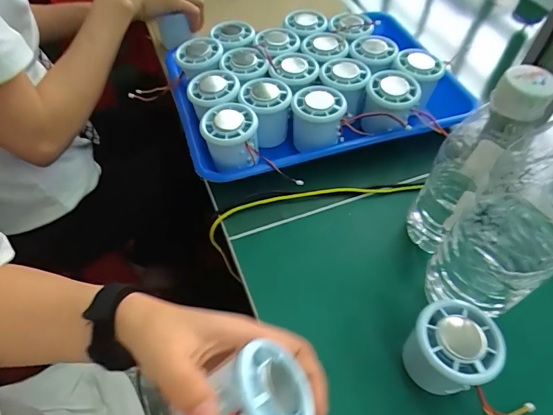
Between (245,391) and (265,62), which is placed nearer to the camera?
(245,391)

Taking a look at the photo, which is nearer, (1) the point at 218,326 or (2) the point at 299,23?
(1) the point at 218,326

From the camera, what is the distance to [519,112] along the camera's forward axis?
24.2cm

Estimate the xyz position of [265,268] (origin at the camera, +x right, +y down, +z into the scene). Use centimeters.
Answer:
(-1.1, 6.0, 38.4)

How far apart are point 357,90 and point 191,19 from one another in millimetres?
296

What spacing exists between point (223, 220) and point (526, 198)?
256mm

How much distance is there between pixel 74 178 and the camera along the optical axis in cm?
55.8

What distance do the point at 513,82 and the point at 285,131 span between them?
0.774ft

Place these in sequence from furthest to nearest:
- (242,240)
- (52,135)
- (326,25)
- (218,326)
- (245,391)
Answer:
1. (326,25)
2. (52,135)
3. (242,240)
4. (218,326)
5. (245,391)

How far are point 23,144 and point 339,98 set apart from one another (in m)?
0.335

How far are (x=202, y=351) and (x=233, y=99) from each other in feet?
0.857

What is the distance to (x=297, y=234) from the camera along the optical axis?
0.382m

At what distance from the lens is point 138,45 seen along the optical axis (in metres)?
0.630

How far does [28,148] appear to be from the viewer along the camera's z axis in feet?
1.362

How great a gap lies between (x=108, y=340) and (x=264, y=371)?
0.131 metres

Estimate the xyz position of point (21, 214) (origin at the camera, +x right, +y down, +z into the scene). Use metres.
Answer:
(-0.344, 0.009, 0.526)

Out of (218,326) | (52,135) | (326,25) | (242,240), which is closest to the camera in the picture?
(218,326)

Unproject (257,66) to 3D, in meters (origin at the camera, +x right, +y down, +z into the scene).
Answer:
(-0.021, -0.158, 0.435)

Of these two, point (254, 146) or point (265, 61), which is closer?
point (254, 146)

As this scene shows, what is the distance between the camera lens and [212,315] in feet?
0.840

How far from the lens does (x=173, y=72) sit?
0.508 meters

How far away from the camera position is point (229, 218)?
1.277 feet

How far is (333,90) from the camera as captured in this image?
0.420 metres
